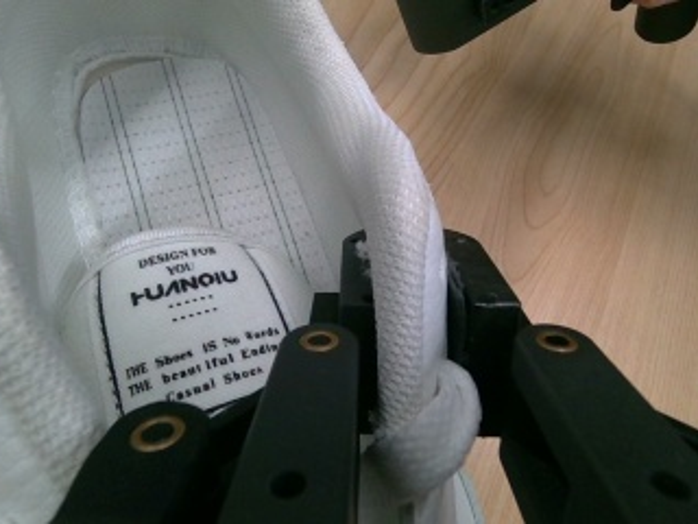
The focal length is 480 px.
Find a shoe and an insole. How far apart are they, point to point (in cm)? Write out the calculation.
Shoe: at (155, 153), depth ≈ 14.3 cm
Insole: at (184, 160), depth ≈ 14.5 cm
Gap in the image plane ≈ 0.8 cm
Depth gap = 14.5 − 14.3 = 0.2 cm
Distance = √(gap in the image plane² + depth gap²) = √(0.8² + 0.2²) = 0.8 cm
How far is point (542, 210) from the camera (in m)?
0.214
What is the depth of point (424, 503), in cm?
7.8
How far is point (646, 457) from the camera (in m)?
0.051
